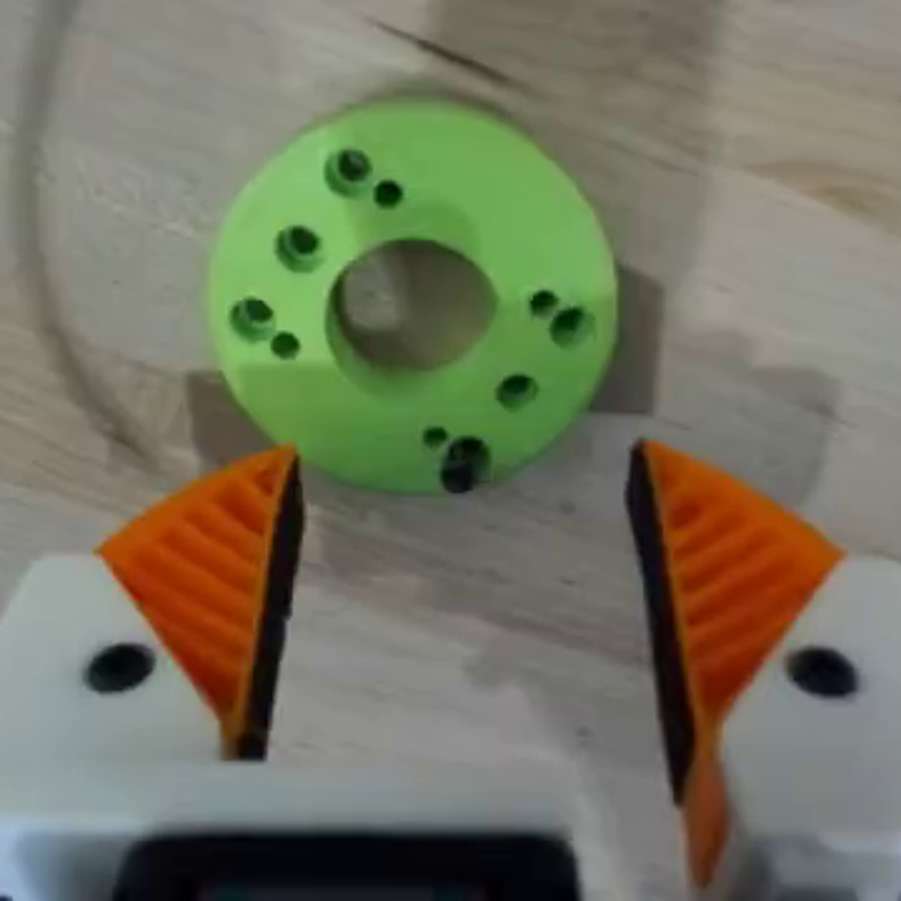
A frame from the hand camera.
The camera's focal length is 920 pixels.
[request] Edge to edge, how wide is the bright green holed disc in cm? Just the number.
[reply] 8.7
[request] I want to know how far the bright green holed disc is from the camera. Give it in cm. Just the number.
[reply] 18.3
